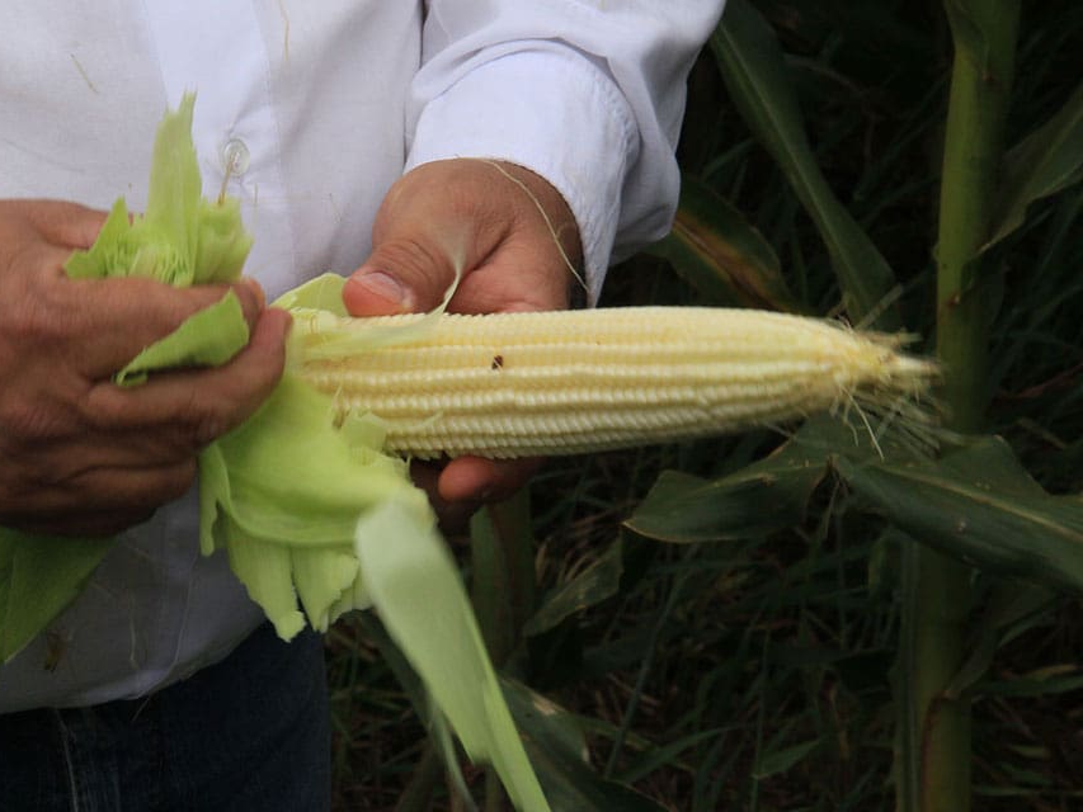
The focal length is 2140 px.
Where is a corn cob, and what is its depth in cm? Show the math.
Pixel: (597, 377)
Edge pixels: (305, 377), (931, 372)
Size in the image = √((931 - 305)² + (377 - 372)²) = 626 px
Real size ≈ 20.7 cm
Depth = focal length × real size / size in the image = 2140 × 20.7 / 626 = 70.8 cm
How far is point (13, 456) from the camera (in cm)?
66.3
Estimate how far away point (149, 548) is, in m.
0.76
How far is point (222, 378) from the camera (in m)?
0.67
